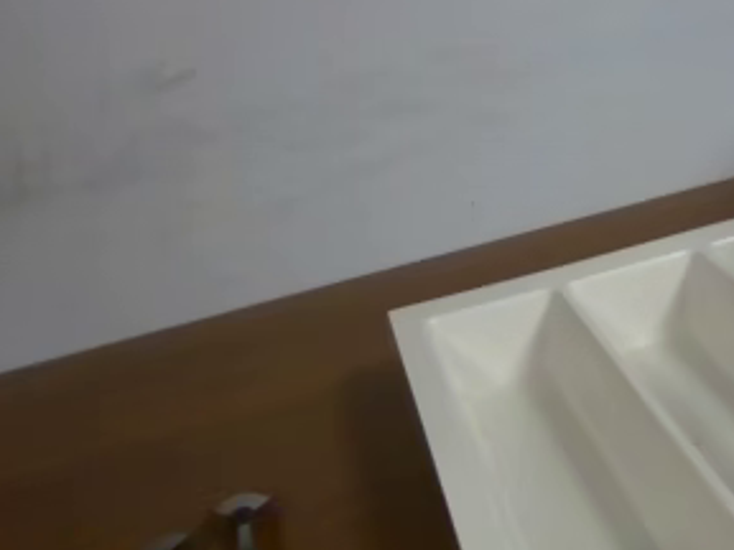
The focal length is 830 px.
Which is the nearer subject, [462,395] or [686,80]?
[462,395]

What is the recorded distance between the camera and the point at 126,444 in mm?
500

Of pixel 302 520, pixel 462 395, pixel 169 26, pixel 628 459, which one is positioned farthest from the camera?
pixel 169 26

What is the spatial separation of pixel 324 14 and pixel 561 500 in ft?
1.197

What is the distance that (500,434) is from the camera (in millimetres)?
415

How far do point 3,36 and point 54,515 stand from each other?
30.0 cm

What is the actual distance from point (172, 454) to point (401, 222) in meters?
0.247

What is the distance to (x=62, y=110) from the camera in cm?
57.8

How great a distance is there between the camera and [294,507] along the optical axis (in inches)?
15.90

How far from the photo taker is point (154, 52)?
0.571 m

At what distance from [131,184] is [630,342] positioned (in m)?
0.354

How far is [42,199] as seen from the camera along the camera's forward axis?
0.596 meters

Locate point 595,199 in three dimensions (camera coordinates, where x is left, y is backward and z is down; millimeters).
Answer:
(-180, -639, -59)

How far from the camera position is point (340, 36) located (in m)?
0.578

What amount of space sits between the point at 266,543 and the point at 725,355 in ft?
0.811

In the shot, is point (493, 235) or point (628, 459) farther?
point (493, 235)

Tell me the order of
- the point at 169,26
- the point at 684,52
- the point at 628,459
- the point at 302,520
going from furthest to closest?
the point at 684,52
the point at 169,26
the point at 302,520
the point at 628,459

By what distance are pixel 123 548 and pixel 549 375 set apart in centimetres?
22.9

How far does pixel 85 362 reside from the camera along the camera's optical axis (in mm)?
614

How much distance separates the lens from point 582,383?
15.80 inches

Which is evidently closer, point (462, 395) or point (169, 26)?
point (462, 395)

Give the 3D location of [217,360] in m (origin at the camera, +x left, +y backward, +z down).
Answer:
(0.097, -0.568, 0.058)

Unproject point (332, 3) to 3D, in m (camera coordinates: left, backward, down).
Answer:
(0.020, -0.571, -0.179)
